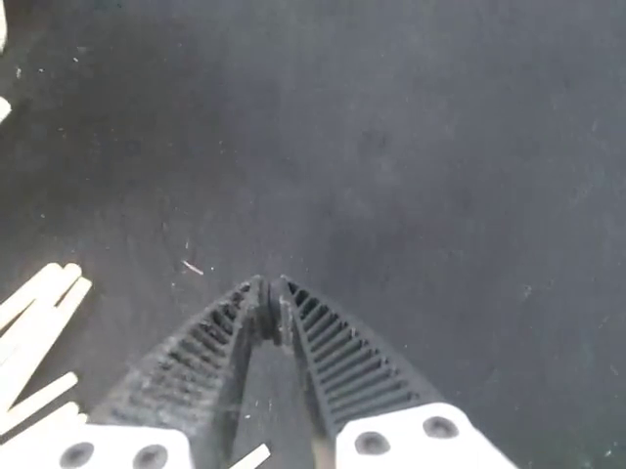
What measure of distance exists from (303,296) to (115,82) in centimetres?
11.6

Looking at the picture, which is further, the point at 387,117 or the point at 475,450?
the point at 387,117

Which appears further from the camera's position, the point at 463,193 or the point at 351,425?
the point at 463,193

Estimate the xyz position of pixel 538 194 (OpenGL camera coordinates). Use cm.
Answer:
(9.9, 1.4, -19.1)

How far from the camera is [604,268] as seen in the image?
0.19 m

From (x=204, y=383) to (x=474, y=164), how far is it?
0.15 meters

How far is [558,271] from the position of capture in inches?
7.42

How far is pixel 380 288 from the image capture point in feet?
0.58

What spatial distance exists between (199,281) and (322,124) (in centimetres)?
8.0

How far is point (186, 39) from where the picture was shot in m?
0.18

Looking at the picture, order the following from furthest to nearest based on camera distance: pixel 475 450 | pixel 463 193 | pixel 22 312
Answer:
pixel 463 193 → pixel 22 312 → pixel 475 450

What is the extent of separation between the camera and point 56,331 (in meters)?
0.16

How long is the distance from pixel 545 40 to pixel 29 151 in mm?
220

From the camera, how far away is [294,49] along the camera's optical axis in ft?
0.61

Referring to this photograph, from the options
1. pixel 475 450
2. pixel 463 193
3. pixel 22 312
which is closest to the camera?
pixel 475 450

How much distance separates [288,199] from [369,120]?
0.05m

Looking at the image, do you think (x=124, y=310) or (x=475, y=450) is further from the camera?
(x=124, y=310)

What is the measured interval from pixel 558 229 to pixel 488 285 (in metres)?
0.04

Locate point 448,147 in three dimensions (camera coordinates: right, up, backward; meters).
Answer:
(0.060, 0.035, -0.188)

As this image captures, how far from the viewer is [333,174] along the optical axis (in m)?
0.18

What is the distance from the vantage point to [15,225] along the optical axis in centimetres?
16.2

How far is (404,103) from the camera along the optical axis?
0.19 metres

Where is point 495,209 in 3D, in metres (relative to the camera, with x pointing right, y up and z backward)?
(0.079, 0.008, -0.188)
